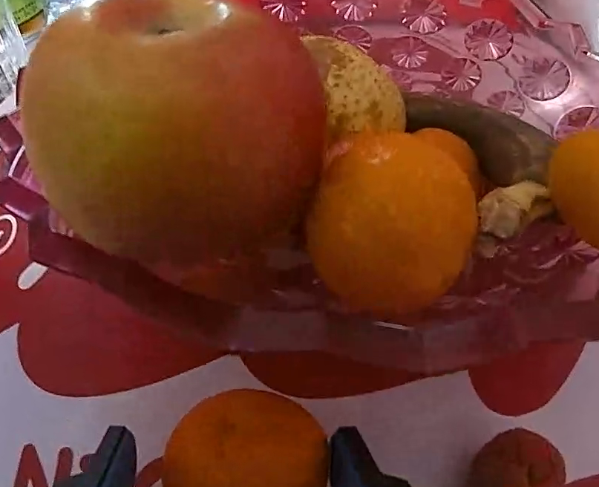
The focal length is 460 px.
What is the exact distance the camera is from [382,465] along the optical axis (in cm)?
12.8

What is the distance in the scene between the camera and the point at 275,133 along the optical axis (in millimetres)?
80

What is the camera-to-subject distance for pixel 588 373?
5.74 inches

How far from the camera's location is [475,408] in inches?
5.48

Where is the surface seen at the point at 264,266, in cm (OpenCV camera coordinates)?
(-0.7, 0.5, 9.6)

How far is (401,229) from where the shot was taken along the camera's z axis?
0.288ft

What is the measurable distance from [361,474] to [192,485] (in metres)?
0.04

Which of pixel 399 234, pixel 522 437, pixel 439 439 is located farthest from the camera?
pixel 439 439

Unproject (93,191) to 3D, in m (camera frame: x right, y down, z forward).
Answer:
(-0.036, -0.010, 0.074)

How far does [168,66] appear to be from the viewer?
7.2cm

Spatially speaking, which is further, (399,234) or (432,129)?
(432,129)

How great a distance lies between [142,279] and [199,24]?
0.178 feet

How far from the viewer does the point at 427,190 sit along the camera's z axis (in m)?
0.09

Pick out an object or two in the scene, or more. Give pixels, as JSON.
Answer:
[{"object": "dish", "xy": [379, 329]}]

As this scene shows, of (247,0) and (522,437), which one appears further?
(247,0)

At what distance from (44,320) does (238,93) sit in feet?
0.46

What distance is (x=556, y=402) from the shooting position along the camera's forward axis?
13.9cm

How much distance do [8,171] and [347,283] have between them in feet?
0.34
